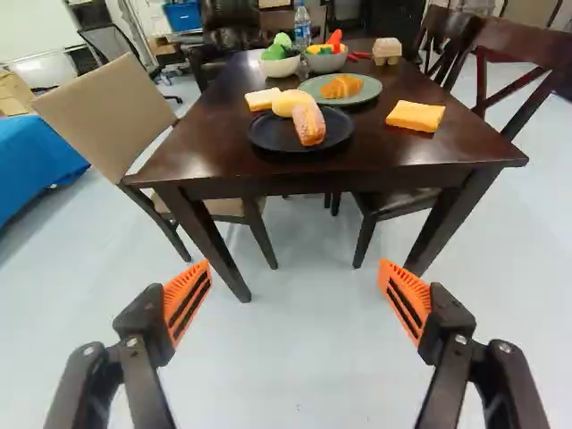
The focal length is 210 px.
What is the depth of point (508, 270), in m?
1.006
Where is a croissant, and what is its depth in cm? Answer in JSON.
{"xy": [343, 86], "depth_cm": 61.8}
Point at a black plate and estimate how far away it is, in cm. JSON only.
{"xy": [260, 136], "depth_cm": 51.0}
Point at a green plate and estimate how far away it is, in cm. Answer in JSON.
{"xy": [370, 95], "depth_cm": 61.1}
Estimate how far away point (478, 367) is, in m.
0.102
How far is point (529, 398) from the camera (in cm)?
7.9
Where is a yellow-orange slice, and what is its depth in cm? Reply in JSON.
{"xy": [416, 114], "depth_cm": 49.7}
